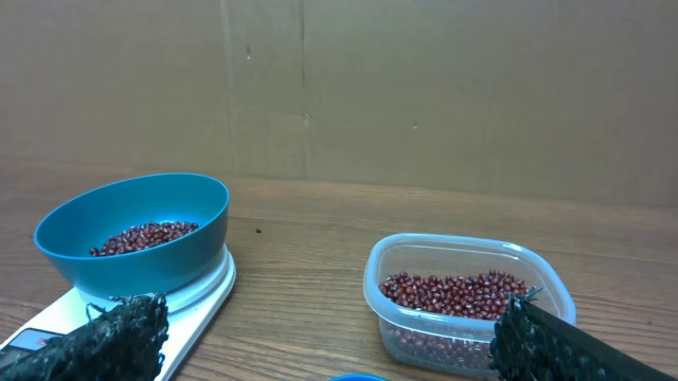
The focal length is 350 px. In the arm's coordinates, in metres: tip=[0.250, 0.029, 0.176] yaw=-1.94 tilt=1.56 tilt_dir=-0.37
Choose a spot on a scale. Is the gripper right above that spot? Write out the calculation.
Scale: pixel (196, 301)
Spot straight below the gripper: below the image
Gap right in the image ≈ -0.131 m
Gap up in the image ≈ 0.175 m
Image right, in the arm's axes = (cos(yaw), sin(yaw)) = (cos(-1.94), sin(-1.94)) = (-0.361, -0.933)
Image up, in the arm's axes = (-sin(yaw), cos(yaw)) = (0.933, -0.361)
Move = gap right × image right + gap up × image up = -0.131 × (-0.361, -0.933) + 0.175 × (0.933, -0.361) = (0.211, 0.059) m
New position = tip + move = (0.250, 0.029) + (0.211, 0.059) = (0.461, 0.088) m
Length of the move = √(0.211² + 0.059²) = 0.219 m
Lined up (within 0.02 m)? 0.219 ≥ 0.02, so no
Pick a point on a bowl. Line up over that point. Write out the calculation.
Bowl: pixel (161, 197)
Spot straight below the gripper: below the image
Gap right in the image ≈ -0.210 m
Gap up in the image ≈ 0.294 m
Image right, in the arm's axes = (cos(yaw), sin(yaw)) = (cos(-1.94), sin(-1.94)) = (-0.361, -0.933)
Image up, in the arm's axes = (-sin(yaw), cos(yaw)) = (0.933, -0.361)
Move = gap right × image right + gap up × image up = -0.210 × (-0.361, -0.933) + 0.294 × (0.933, -0.361) = (0.350, 0.090) m
New position = tip + move = (0.250, 0.029) + (0.350, 0.090) = (0.600, 0.119) m
Length of the move = √(0.350² + 0.090²) = 0.361 m
Lined up to begin with (within 0.02 m)? 0.361 ≥ 0.02, so no
